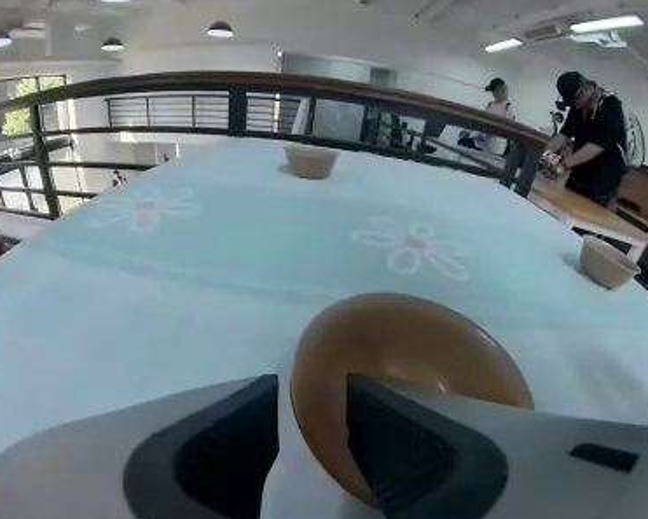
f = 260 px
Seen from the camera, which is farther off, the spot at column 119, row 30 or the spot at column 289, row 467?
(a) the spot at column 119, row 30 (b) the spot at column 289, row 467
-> (a) the spot at column 119, row 30
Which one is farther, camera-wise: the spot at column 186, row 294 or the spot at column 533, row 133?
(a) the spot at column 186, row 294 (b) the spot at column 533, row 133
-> (b) the spot at column 533, row 133
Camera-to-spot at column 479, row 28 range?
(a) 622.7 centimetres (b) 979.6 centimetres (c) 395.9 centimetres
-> (c) 395.9 centimetres
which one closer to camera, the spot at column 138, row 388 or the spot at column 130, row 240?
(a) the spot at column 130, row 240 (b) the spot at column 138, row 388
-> (b) the spot at column 138, row 388
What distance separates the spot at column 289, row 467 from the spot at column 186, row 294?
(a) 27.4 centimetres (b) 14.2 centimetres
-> (b) 14.2 centimetres
